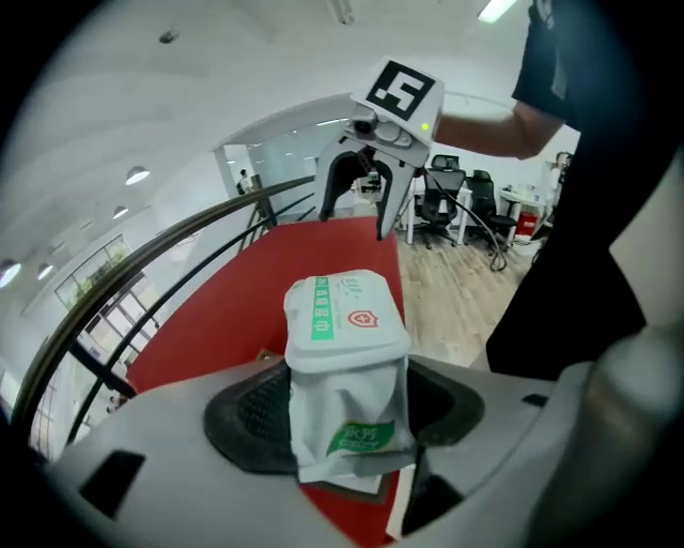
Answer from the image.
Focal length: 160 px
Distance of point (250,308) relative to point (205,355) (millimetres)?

184

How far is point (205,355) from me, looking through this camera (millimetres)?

313

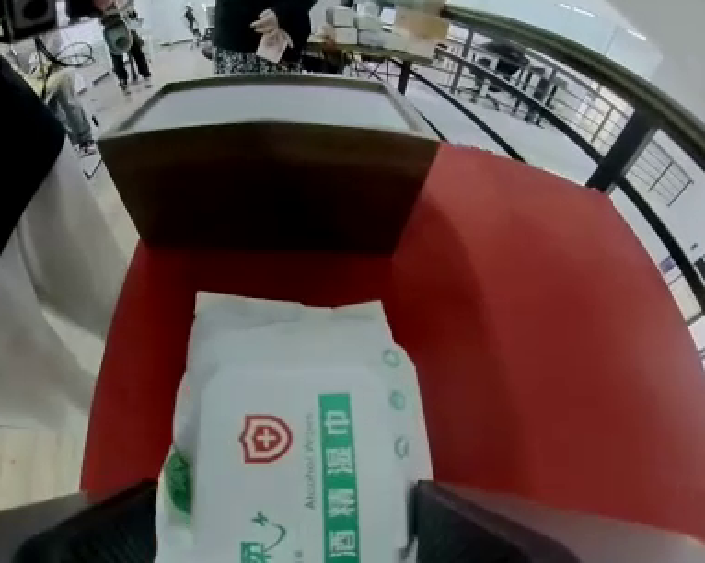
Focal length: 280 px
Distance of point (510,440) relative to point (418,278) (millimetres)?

145

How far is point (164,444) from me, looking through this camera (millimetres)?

116

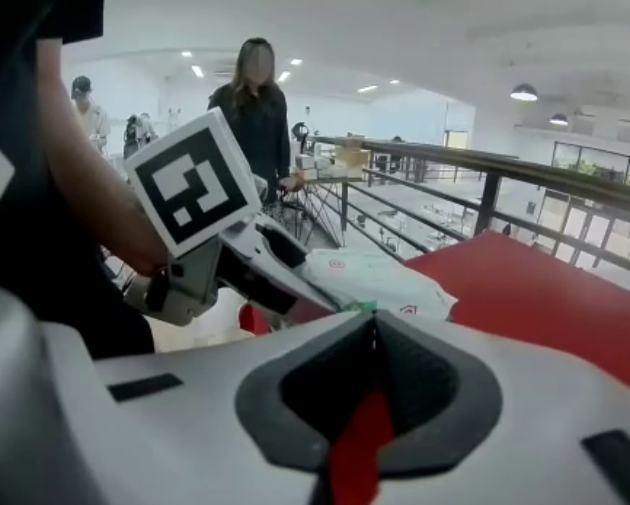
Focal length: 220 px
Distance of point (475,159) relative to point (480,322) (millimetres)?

744

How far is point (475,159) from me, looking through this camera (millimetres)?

703

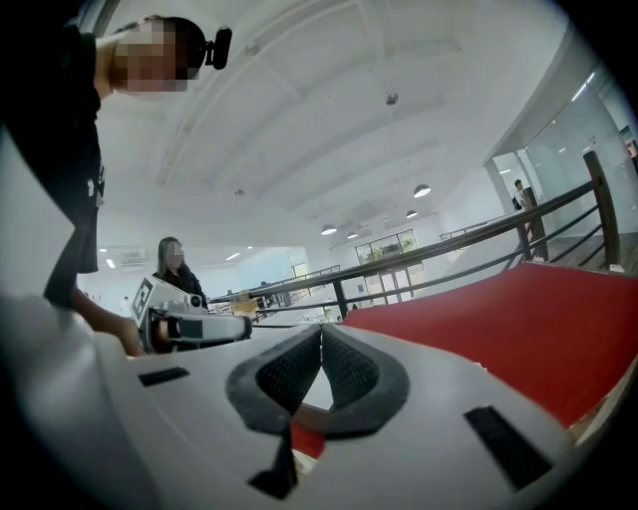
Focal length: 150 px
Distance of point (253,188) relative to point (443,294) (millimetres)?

4569

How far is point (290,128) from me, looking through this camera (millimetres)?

2424

